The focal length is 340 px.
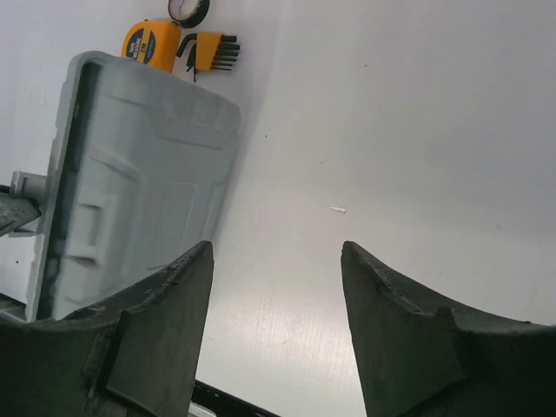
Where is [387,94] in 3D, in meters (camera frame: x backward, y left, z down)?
(-0.254, -0.081, -0.086)

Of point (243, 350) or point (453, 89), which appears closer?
point (453, 89)

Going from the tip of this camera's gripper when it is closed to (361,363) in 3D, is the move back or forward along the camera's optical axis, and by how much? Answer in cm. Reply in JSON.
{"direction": "back", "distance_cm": 3.5}

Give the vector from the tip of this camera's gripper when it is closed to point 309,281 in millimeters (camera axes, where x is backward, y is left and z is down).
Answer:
(-124, -25, 42)

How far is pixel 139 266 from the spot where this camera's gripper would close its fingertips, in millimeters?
122

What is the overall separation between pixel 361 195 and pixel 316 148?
5.3cm

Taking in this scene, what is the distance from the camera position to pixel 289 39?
0.291 metres

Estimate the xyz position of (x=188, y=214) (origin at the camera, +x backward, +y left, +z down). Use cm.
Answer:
(-26.5, 7.2, 0.5)

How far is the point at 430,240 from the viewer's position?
238mm

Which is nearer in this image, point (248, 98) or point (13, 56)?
point (248, 98)

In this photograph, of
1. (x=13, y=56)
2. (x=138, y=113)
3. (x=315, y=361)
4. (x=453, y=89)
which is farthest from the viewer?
(x=13, y=56)

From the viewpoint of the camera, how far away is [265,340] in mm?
287

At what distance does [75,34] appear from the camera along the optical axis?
41.3 centimetres

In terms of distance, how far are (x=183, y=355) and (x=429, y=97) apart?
23.2 cm

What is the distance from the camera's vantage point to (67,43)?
419mm

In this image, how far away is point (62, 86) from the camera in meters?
0.420

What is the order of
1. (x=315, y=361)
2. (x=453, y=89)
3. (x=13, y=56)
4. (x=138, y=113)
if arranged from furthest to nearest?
(x=13, y=56), (x=315, y=361), (x=453, y=89), (x=138, y=113)

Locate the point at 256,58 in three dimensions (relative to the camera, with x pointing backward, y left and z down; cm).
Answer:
(-30.4, 2.2, -13.4)

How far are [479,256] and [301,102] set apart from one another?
0.581ft

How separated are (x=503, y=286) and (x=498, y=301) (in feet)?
0.035

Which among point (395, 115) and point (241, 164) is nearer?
point (395, 115)

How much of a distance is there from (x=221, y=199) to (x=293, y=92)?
0.366 feet

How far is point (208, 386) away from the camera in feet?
1.014

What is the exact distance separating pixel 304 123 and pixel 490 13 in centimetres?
14.8

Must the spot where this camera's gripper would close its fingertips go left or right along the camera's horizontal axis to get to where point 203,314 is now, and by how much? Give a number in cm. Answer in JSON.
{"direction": "left", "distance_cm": 2.7}

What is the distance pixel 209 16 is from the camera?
0.328m

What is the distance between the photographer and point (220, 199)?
303 mm
